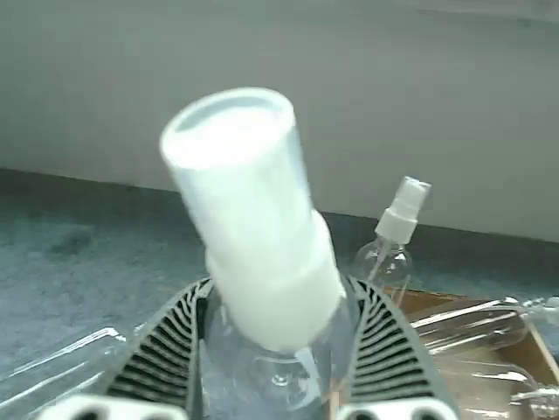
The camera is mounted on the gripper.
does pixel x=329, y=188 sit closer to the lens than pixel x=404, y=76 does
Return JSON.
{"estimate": false}
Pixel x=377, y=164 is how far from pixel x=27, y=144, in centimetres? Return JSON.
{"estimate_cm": 45.4}
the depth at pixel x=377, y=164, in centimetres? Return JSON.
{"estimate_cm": 46.7}
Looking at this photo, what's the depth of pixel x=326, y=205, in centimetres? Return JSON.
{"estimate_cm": 50.0}
